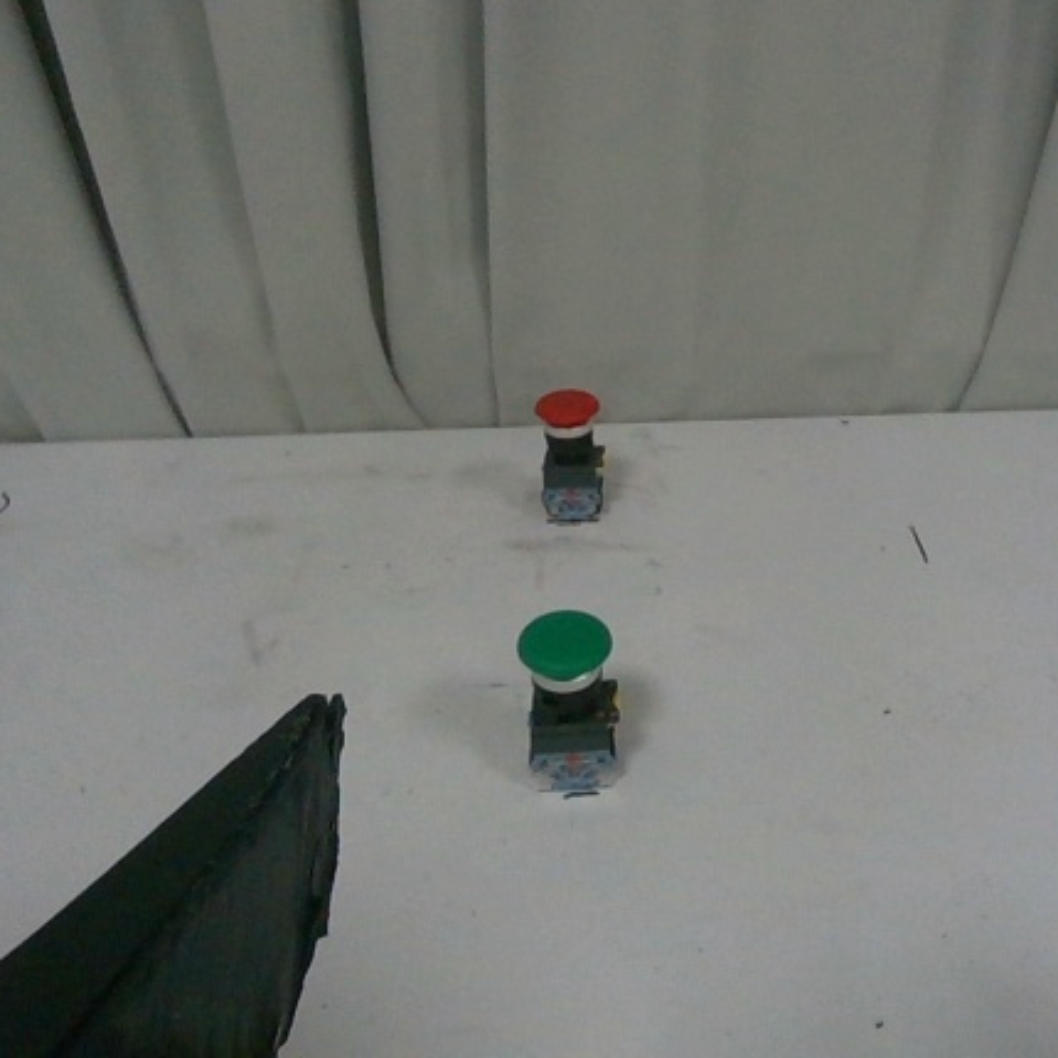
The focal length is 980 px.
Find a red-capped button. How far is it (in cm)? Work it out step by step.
Location: (567, 407)
Edges: (535, 408), (599, 408)
Apparent size = 599 - 535 = 64 px
Physical size ≈ 3.8 cm
Depth = focal length · physical size / apparent size = 980 · 3.8 / 64 = 58.2 cm
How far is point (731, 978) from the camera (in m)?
0.351
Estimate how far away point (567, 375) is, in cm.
68.5
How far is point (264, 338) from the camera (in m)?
0.662
